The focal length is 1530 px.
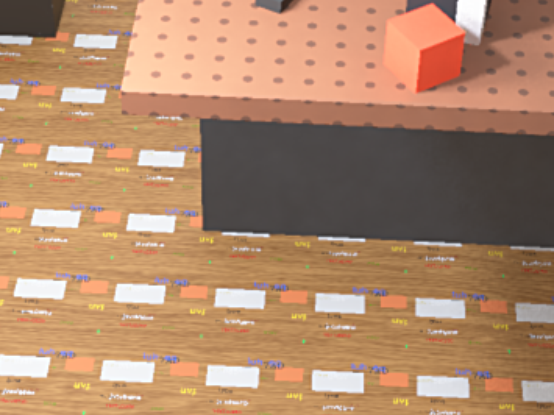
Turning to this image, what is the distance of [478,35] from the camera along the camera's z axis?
1361 millimetres

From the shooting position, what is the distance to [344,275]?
2440mm

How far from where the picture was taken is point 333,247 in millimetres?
2484

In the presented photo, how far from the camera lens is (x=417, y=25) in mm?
1312

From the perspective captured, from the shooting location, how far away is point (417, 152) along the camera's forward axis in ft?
7.741

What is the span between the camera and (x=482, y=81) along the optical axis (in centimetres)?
133.4

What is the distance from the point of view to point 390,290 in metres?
2.417
